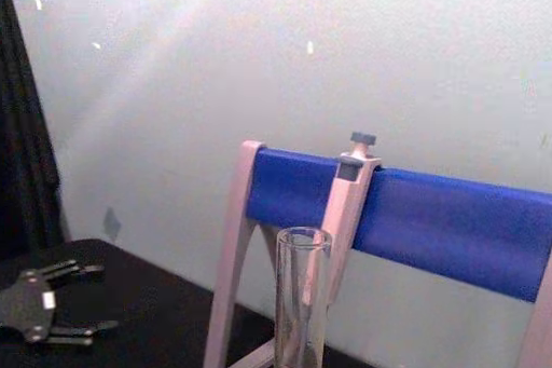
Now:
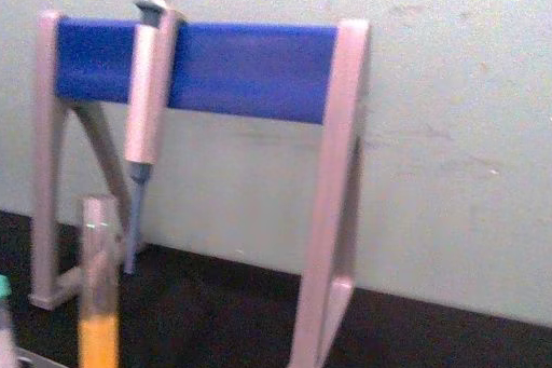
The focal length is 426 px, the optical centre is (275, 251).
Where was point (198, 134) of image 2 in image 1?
hidden
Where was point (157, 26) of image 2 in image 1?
[355, 179]
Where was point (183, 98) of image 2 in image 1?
[370, 242]
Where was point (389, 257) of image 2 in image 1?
out of view
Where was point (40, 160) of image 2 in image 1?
[224, 271]
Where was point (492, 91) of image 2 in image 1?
out of view
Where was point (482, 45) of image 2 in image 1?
out of view
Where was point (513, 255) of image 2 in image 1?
out of view
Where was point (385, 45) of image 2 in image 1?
out of view
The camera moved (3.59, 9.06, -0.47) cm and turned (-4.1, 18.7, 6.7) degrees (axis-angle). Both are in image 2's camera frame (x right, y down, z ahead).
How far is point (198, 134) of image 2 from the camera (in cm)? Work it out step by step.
Match in image 1: hidden, so can't triangulate
Depth ≈ 49.3 cm
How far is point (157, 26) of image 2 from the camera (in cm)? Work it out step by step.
Match in image 1: (355, 179)
Lens distortion: small
With the camera's turn undone = (355, 179) rotated by (4.1, -18.7, -6.7) degrees = (204, 147)
Parallax in y = 147 − 26 = 121 px
Pixels from centre = 147 − 251 = -104 px
Depth = (focal length × move down − pixels from centre × move ahead) ÷ parallax = (426 × 9.06 − (-104) × (-0.47)) ÷ 121 = (3859.56 − 48.88) ÷ 121 = 3810.68 ÷ 121 = 31.5 cm
